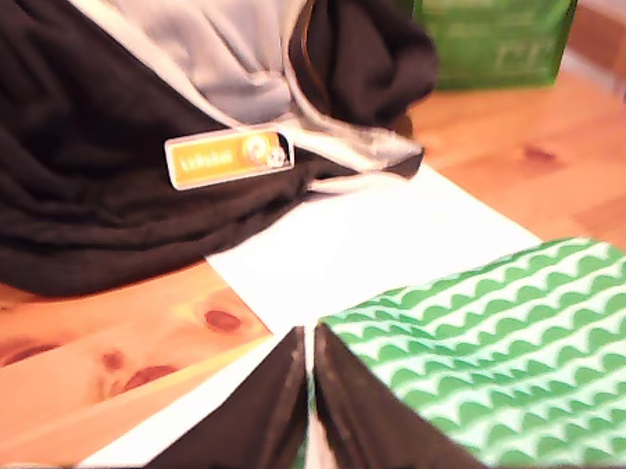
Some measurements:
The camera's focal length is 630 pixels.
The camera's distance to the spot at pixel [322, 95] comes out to 20.7 inches.
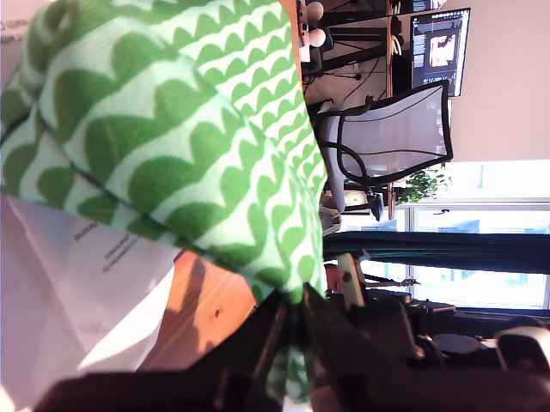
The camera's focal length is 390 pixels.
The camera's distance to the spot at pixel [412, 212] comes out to 149.3 inches.
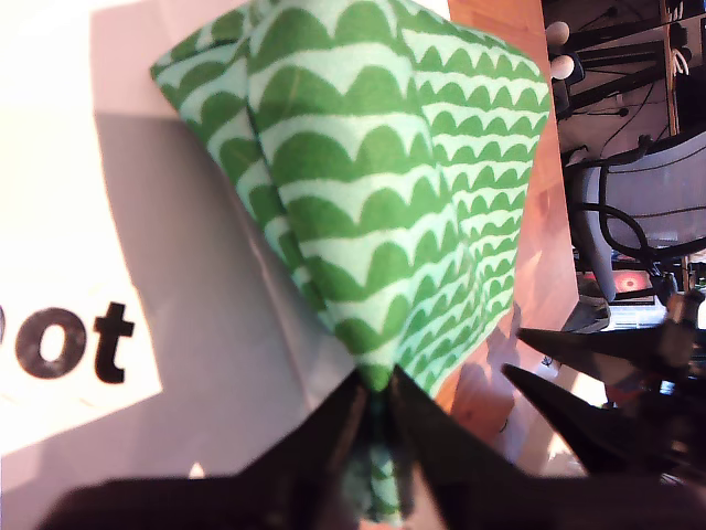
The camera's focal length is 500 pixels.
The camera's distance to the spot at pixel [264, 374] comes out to 6.5 inches.
